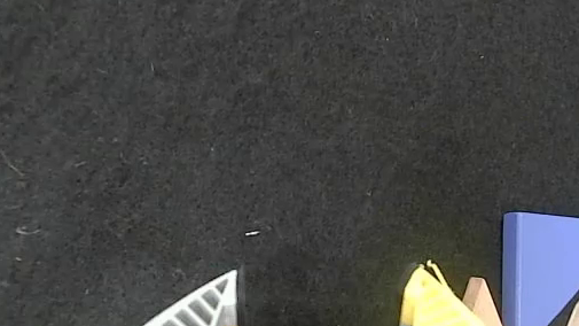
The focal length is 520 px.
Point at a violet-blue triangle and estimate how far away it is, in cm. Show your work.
Pixel: (547, 265)
Endpoints: (502, 229), (577, 293)
Size in pixels = √((577 - 502)² + (293 - 229)²) = 99 px
Real size ≈ 3.2 cm
Depth = focal length · real size / size in pixels = 520 · 3.2 / 99 = 16.8 cm
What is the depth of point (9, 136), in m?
0.145
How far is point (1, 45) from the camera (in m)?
0.147
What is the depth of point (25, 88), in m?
0.147
